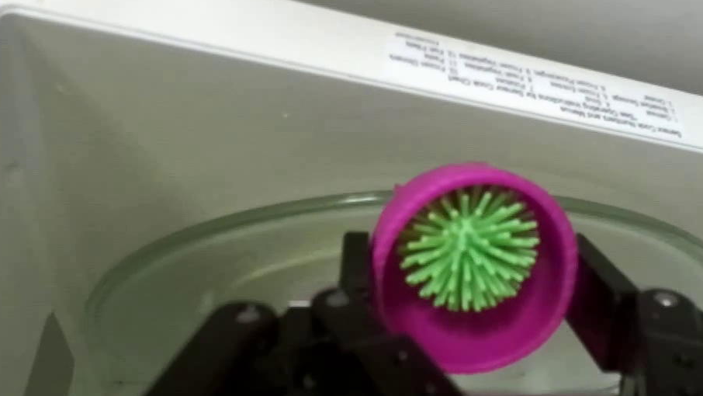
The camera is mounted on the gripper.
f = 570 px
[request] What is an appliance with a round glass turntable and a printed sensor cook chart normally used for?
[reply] It is normally used for heating or cooking food.
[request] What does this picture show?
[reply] A dark gripper holds a magenta cup with a green spiky ball in it over the glass turntable of what looks like a microwave.
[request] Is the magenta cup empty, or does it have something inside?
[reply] Something is inside
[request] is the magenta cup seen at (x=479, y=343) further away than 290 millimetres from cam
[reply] no
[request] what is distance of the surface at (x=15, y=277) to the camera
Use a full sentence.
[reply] From where the picture was taken, the surface at (x=15, y=277) is about 224 millimetres away.
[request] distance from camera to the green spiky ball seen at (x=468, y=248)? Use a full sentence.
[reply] The picture puts the green spiky ball seen at (x=468, y=248) at a depth of 163 millimetres.
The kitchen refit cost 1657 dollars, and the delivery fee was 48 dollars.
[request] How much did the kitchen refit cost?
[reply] The kitchen refit cost 1657 dollars.
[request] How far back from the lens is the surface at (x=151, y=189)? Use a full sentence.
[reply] From the lens, the surface at (x=151, y=189) is about 237 millimetres away.
